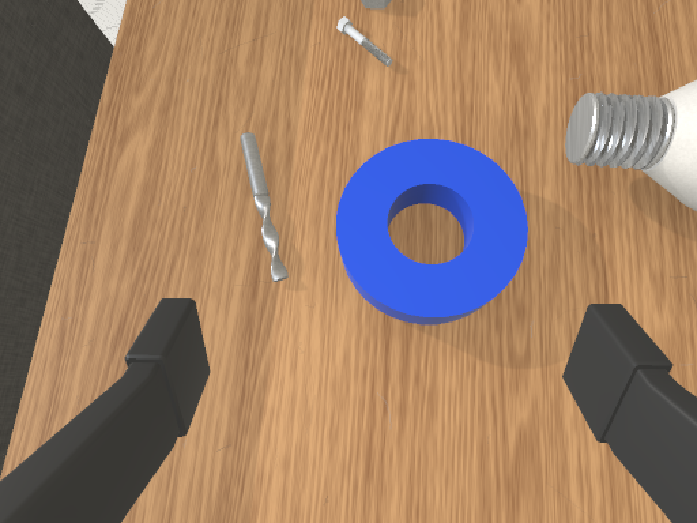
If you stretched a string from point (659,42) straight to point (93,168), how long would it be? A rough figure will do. 0.26 m
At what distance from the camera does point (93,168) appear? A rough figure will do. 0.20 m
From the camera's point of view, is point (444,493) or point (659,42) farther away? Point (659,42)
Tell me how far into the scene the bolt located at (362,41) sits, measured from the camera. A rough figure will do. 0.21 m
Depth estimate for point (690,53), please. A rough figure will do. 0.20 m
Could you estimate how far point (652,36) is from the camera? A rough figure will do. 0.20 m
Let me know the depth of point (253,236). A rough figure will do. 0.19 m
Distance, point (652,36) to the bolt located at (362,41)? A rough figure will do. 0.13 m
